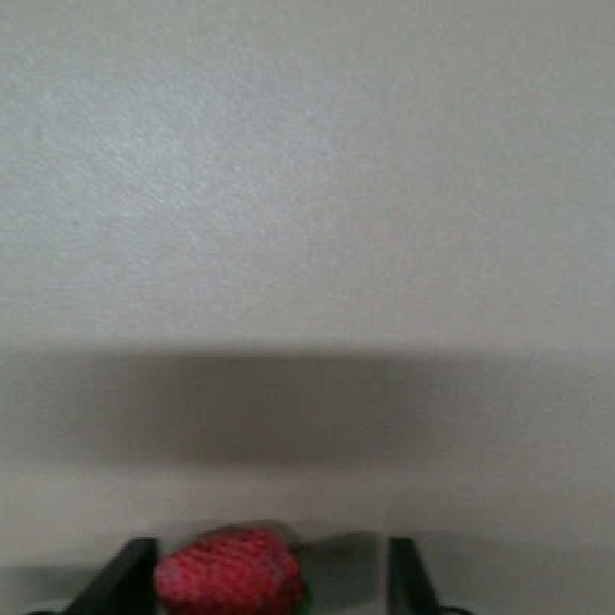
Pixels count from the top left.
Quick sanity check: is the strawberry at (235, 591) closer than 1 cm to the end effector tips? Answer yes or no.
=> no
